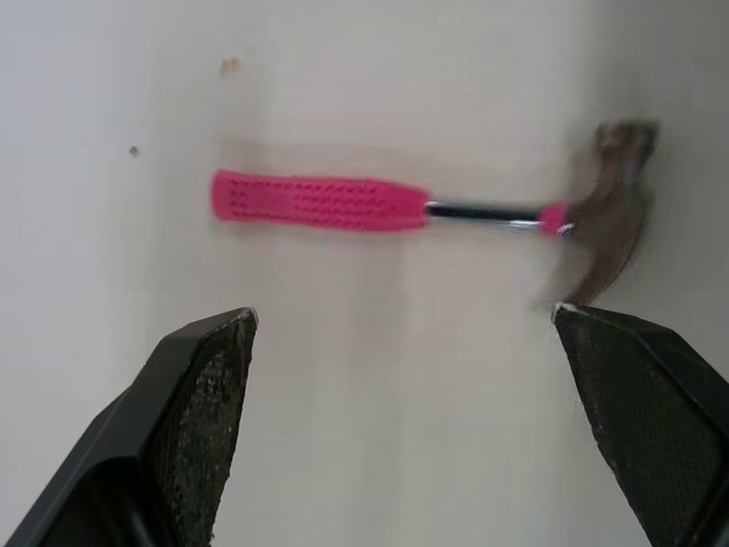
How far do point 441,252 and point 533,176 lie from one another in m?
0.045

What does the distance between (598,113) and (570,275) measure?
0.059 metres

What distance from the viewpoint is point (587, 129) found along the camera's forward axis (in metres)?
0.160

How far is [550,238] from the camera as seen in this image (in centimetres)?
17.0

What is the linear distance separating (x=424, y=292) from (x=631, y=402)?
0.380ft

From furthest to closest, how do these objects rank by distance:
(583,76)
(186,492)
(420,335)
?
(420,335)
(583,76)
(186,492)

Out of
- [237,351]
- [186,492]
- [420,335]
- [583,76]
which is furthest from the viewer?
[420,335]

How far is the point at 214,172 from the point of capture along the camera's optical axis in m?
0.208

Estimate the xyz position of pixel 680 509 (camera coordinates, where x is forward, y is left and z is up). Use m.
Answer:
(0.065, -0.046, -0.034)

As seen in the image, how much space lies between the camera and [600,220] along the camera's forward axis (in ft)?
0.527

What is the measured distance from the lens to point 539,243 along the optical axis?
0.563 ft

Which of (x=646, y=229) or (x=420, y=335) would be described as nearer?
(x=646, y=229)

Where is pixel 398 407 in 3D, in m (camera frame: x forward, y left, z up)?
(0.199, -0.013, -0.058)

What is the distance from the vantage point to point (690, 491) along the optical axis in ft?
0.206

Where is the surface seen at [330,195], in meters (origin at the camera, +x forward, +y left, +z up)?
(0.186, 0.015, 0.033)

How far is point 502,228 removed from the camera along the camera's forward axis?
0.175 metres

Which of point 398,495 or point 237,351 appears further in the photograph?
point 398,495

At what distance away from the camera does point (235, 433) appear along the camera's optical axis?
90 millimetres

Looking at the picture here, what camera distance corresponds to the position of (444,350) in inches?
7.47

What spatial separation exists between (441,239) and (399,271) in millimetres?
22

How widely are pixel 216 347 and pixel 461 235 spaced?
4.87 inches

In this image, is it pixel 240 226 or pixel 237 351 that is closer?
pixel 237 351
